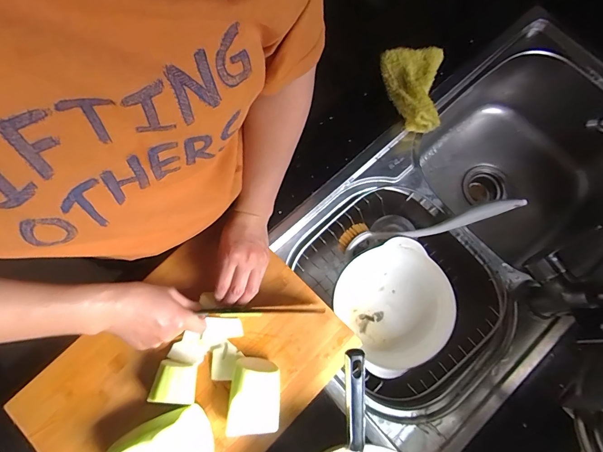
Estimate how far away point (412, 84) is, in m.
0.582
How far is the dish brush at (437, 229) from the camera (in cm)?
59.4
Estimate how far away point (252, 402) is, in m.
0.431
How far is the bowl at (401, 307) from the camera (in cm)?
62.6
